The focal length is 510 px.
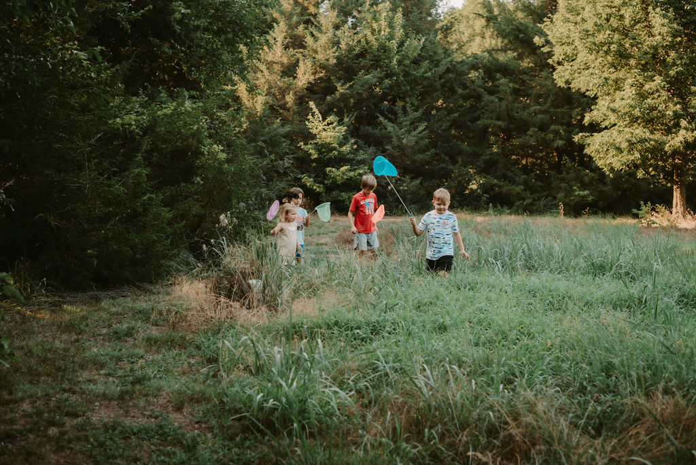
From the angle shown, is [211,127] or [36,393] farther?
[211,127]

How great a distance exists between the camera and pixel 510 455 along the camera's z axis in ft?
9.29

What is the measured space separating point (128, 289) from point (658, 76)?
13.9m

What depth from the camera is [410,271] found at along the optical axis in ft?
21.3

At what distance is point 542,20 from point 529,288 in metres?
18.9

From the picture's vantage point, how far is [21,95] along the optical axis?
5.53 m

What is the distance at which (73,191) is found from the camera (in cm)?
580

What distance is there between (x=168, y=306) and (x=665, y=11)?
45.6ft

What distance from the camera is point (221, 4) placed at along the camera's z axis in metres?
9.65

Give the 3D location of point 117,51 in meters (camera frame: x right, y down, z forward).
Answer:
(-4.32, -3.40, 9.62)

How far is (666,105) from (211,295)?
1312 centimetres

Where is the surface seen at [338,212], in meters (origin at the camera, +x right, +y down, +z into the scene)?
(-0.36, -0.73, 18.75)

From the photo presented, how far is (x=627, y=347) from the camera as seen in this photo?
3.62 meters

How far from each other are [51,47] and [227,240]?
3794 millimetres

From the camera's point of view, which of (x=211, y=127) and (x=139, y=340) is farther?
(x=211, y=127)

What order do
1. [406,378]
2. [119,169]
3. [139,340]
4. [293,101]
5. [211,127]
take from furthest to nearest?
[293,101]
[211,127]
[119,169]
[139,340]
[406,378]

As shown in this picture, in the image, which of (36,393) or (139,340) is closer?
(36,393)

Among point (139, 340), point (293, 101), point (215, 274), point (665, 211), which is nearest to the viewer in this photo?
point (139, 340)

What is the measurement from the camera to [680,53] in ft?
43.5

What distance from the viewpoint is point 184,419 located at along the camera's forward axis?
10.9 ft

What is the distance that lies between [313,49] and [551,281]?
1561 cm

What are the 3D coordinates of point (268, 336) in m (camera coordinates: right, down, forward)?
(-0.65, 0.86, 4.24)

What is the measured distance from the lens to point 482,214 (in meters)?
16.3
